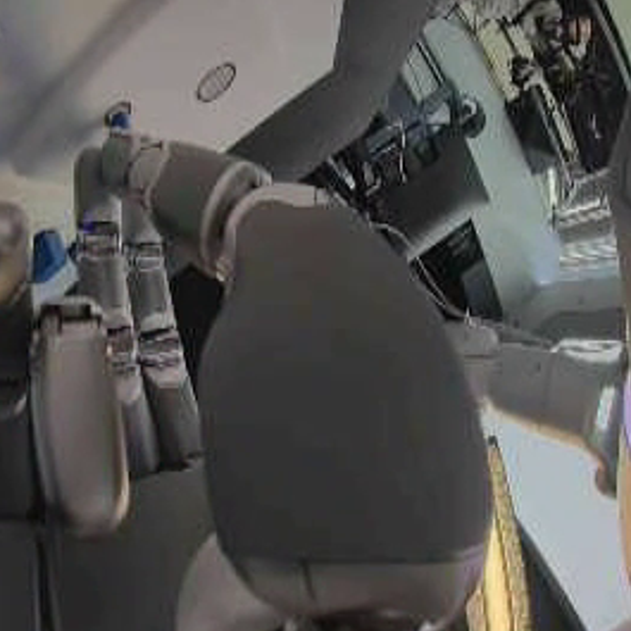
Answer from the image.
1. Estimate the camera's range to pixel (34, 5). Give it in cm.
4.2 cm
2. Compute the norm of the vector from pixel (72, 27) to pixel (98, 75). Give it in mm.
20 mm
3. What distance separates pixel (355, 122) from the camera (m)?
0.474 m
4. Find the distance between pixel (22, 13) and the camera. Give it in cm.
4.0 cm
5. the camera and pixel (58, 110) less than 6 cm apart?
nope
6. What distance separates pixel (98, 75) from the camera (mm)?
75 mm
